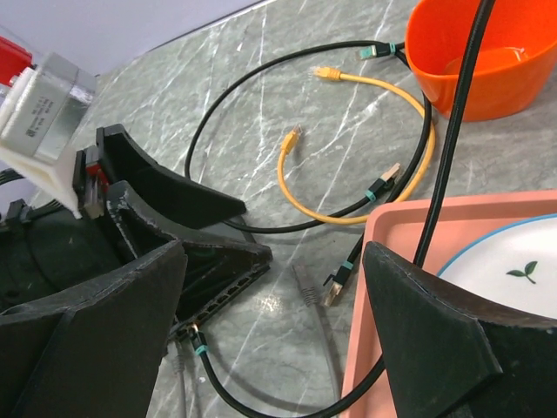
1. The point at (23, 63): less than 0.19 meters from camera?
yes
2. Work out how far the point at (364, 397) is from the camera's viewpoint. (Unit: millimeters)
Maybe 240 millimeters.
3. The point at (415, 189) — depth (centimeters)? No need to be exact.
31 centimeters, roughly.
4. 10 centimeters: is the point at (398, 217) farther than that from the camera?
yes
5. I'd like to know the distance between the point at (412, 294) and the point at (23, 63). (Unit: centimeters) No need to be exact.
Roughly 17 centimeters in a straight line.
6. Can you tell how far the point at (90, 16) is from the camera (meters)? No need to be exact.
The depth is 0.70 meters.
